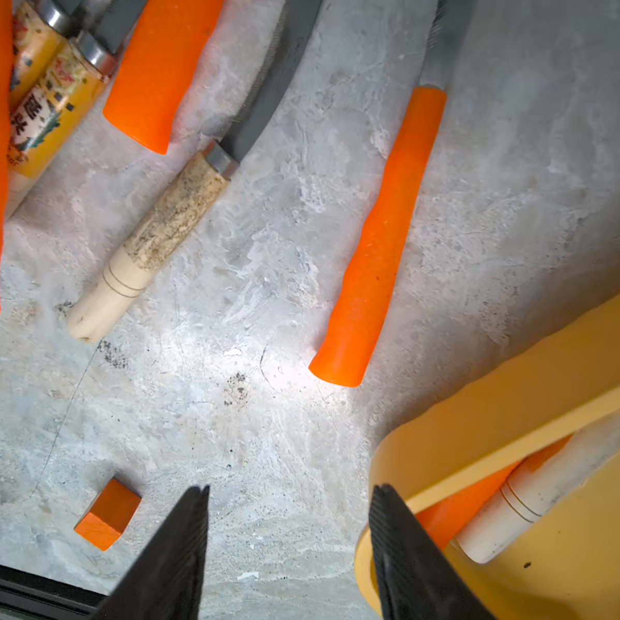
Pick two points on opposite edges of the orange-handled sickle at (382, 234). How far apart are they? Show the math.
True size: about 2.1 cm
Edge pixels: (363, 227), (404, 243)
Size in pixels = sqrt((404 - 363)^2 + (243 - 227)^2) = 44 px
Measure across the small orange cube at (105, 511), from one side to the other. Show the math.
True size: about 3.0 cm
Edge pixels: (93, 502), (125, 527)
Size in pixels = sqrt((125 - 93)^2 + (527 - 502)^2) = 41 px
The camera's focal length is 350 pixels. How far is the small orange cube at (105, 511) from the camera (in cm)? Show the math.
Depth = focal length * true size / size in pixels = 350 * 3.0 / 41 = 25.6 cm
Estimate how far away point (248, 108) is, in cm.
16.4
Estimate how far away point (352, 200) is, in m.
0.18
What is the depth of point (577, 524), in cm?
22.7
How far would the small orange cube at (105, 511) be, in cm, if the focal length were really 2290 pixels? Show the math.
Depth = focal length * true size / size in pixels = 2290 * 3.0 / 41 = 167.6 cm
